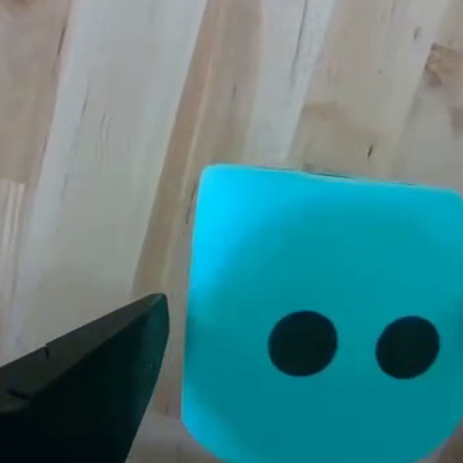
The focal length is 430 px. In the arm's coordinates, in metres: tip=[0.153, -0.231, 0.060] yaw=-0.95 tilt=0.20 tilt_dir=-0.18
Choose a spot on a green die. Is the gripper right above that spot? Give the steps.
Green die: at (335, 296)
Going straight down, the gripper lands at: (323, 308)
Gap right in the picture ≈ 0.000 m
Gap up in the picture ≈ 0.007 m
Picture right, in the arm's axes = (cos(yaw), sin(yaw)) = (cos(-0.95), sin(-0.95)) = (0.582, -0.813)
Picture up, in the arm's axes = (-sin(yaw), cos(yaw)) = (0.813, 0.582)
Move = gap right * picture right + gap up * picture up = 0.000 * (0.582, -0.813) + 0.007 * (0.813, 0.582) = (0.006, 0.004) m
Target = tip + move = (0.153, -0.231) + (0.006, 0.004) = (0.159, -0.227) m
Distance to move = sqrt(0.006^2 + 0.004^2) = 0.007 m
Lined up (within 0.02 m)? 0.007 < 0.02, so yes
